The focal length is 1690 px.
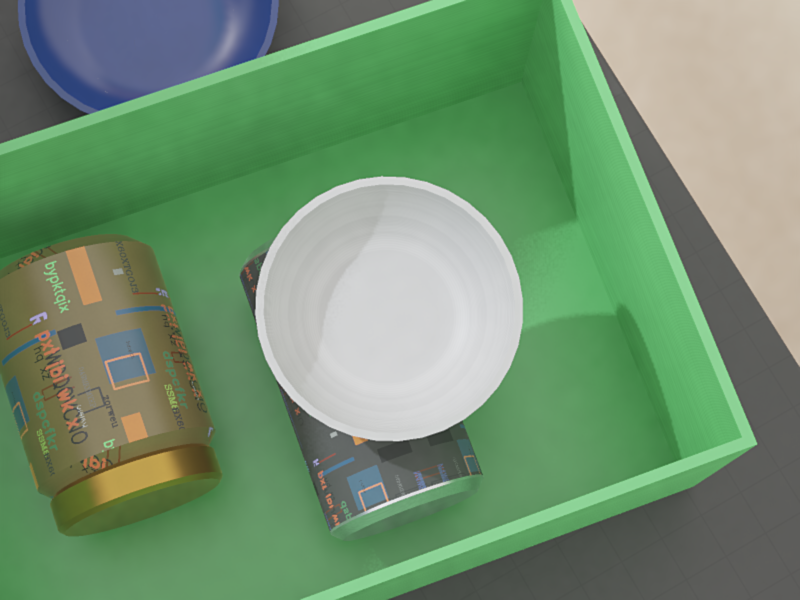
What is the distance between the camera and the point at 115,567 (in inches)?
27.82

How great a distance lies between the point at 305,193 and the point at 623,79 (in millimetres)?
482

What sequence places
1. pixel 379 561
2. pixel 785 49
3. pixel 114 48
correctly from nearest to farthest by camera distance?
pixel 379 561
pixel 114 48
pixel 785 49

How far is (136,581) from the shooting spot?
2.315 ft

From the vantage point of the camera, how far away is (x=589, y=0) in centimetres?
115.6

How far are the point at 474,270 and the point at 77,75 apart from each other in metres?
0.21

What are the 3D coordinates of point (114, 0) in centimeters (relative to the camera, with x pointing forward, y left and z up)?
(76.6, 13.0, 13.6)

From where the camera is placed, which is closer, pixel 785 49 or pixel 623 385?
pixel 623 385

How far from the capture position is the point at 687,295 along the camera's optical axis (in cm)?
61.9

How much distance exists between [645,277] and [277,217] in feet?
0.57

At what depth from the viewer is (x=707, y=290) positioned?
744mm

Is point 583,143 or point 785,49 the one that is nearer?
point 583,143

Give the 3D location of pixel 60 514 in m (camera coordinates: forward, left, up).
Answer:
(0.657, 0.132, -0.084)

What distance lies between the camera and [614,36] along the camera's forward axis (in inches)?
45.13

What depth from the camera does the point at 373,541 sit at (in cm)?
71.2

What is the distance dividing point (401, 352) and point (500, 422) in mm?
84

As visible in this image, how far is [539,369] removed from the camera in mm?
731

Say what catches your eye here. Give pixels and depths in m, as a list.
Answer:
- jar (103,384): 0.650 m
